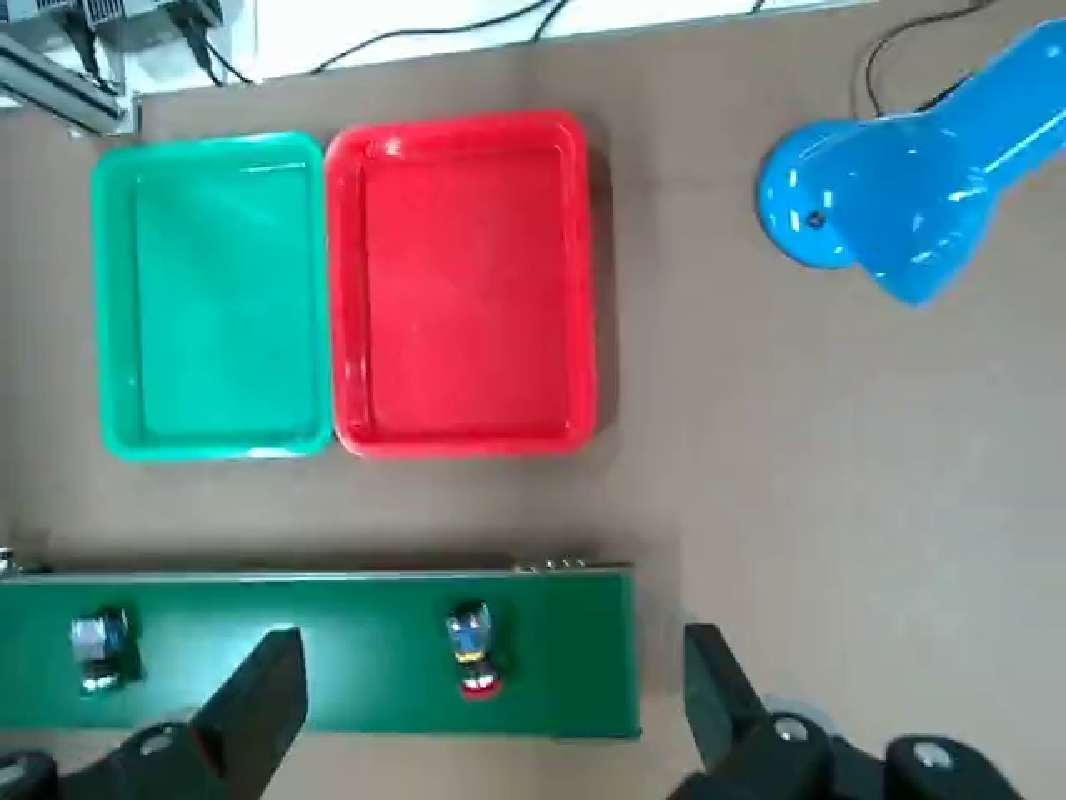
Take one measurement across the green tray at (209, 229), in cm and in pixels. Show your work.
Real size ≈ 32.7 cm
Opposite edges: (205, 140), (218, 456)
Size in the image = √((218 - 205)² + (456 - 140)²) = 316 px
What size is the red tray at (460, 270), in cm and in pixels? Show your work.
Real size ≈ 32.7 cm
Opposite edges: (454, 120), (468, 453)
Size in the image = √((468 - 454)² + (453 - 120)²) = 333 px
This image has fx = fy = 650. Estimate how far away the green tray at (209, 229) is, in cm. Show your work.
Distance = focal length · real size / size in the image = 650 · 32.7 / 316 = 67.3 cm
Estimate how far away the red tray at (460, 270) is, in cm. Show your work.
Distance = focal length · real size / size in the image = 650 · 32.7 / 333 = 63.8 cm
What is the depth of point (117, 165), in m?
0.678
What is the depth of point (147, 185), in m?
0.702
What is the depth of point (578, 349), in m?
0.625
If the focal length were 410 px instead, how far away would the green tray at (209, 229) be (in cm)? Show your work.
Distance = focal length · real size / size in the image = 410 · 32.7 / 316 = 42.4 cm
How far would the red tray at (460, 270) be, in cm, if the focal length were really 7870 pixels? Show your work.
Distance = focal length · real size / size in the image = 7870 · 32.7 / 333 = 772.8 cm
